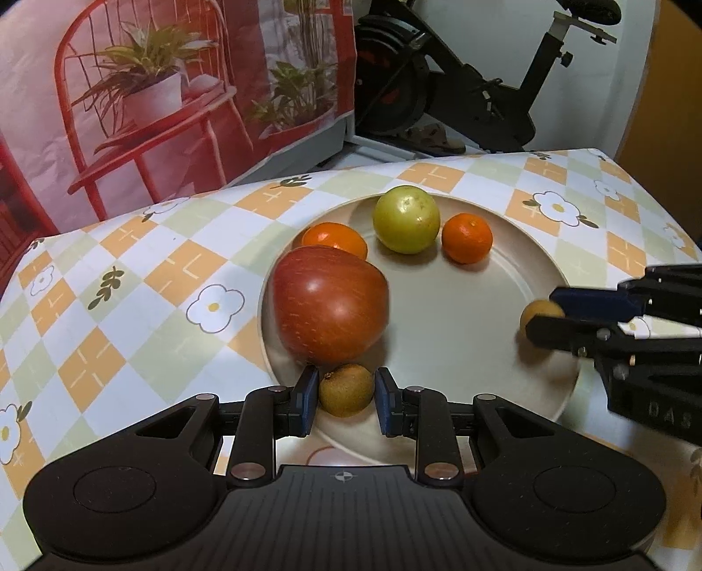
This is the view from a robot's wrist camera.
**Question:** Depth reading at the point at [492, 426]?
1) 0.128 m
2) 0.027 m
3) 0.076 m
4) 0.045 m
**Answer:** 3

**Question:** Tell me how far it is between the point at [310, 301] and the point at [595, 201].
1) 0.535 m
2) 0.354 m
**Answer:** 2

**Question:** Measure the point at [492, 426] to the point at [601, 468], straight line.
1) 0.033 m
2) 0.018 m
**Answer:** 1

**Question:** Find the depth of the point at [601, 468].
1) 0.034 m
2) 0.023 m
3) 0.048 m
**Answer:** 3

**Question:** Compute the norm of the vector from the point at [162, 232] to the point at [116, 352].
1) 0.130 m
2) 0.079 m
**Answer:** 1

**Question:** Work out whether the point at [162, 232] or the point at [225, 291] is the more distant one.
1) the point at [225, 291]
2) the point at [162, 232]
**Answer:** 2

**Question:** What depth would a depth sensor at the camera report for the point at [595, 201]?
1) 0.182 m
2) 0.284 m
3) 0.116 m
4) 0.074 m
**Answer:** 2

